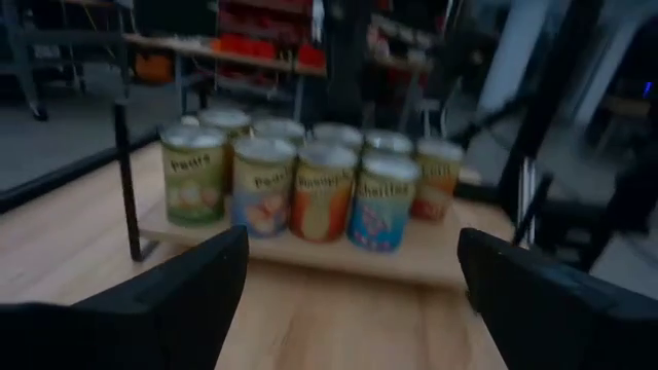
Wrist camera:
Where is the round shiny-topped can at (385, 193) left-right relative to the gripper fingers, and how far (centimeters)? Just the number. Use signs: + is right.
4.7
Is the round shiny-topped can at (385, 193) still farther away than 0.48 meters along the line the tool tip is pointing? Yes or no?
no
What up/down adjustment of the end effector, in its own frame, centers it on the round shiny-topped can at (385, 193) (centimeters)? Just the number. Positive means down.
7.2
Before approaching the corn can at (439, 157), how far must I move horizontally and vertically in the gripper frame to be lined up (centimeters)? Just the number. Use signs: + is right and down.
12.8, 5.4
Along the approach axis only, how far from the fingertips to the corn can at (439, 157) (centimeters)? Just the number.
32.0
